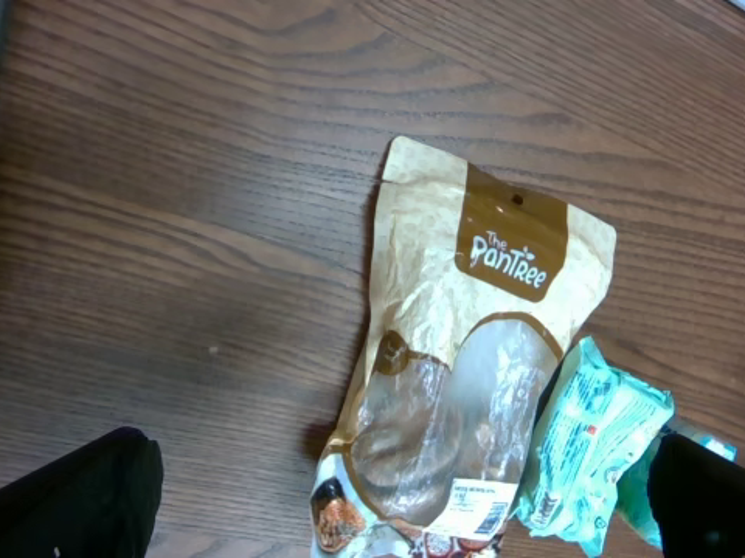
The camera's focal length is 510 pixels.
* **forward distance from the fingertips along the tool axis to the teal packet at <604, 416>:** 16.0 centimeters
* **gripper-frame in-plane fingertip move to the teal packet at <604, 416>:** Right 12.2 centimeters, then down 13.1 centimeters
